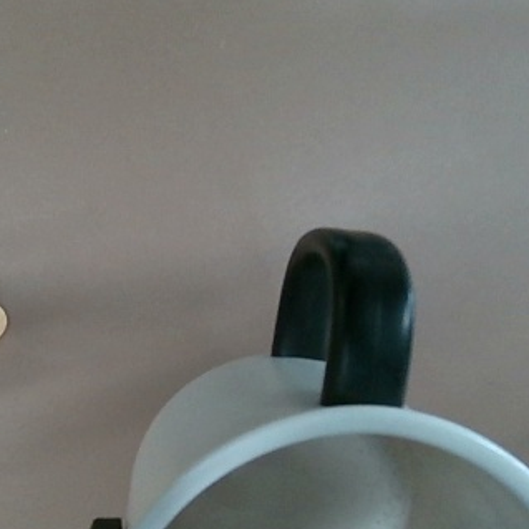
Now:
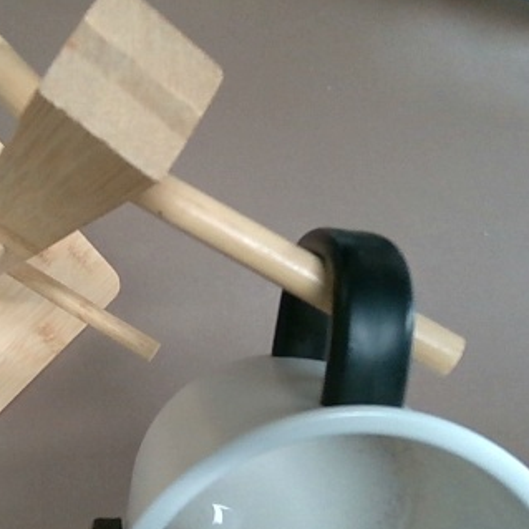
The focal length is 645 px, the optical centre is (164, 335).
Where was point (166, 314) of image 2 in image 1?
[67, 335]
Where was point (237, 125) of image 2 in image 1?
[115, 115]
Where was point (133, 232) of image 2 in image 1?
[15, 259]
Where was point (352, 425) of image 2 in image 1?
moved
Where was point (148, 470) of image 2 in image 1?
moved
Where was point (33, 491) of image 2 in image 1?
out of view
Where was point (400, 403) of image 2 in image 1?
on the gripper
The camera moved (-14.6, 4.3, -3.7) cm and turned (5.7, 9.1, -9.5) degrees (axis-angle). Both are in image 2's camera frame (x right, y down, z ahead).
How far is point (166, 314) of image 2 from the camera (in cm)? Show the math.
Match in image 1: (67, 335)
Lens distortion: small
Without the rotation = (67, 335) rotated by (-5.7, -9.1, 9.5) degrees = (-45, 375)
Disparity in x = -45 - 166 = -211 px
Pixels from centre = -45 - 164 = -209 px
Depth = (focal length * move right - pixels from centre * move ahead) / disparity = (645 * (-14.6) - (-209) * (-3.7)) / (-211) = (-9417 - 773.3) / (-211) = -10190.3 / (-211) = 48.3 cm
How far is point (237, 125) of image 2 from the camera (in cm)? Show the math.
Match in image 1: (115, 115)
Lens distortion: small
Without the rotation = (115, 115) rotated by (-5.7, -9.1, 9.5) degrees = (45, 167)
Disparity in x = 45 - 237 = -192 px
Pixels from centre = 45 - 164 = -119 px
Depth = (focal length * move right - pixels from centre * move ahead) / disparity = (645 * (-14.6) - (-119) * (-3.7)) / (-192) = (-9417 - 440.3) / (-192) = -9857.3 / (-192) = 51.3 cm
